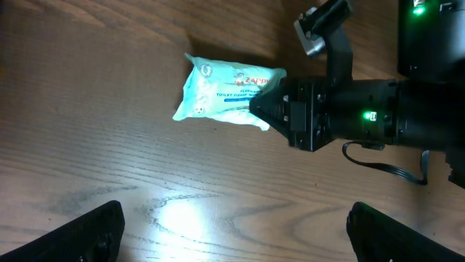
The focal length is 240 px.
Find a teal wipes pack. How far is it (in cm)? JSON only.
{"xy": [223, 84], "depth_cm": 26.7}
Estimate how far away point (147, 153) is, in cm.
29.4
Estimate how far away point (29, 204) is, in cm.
27.5
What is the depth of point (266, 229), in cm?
34.9
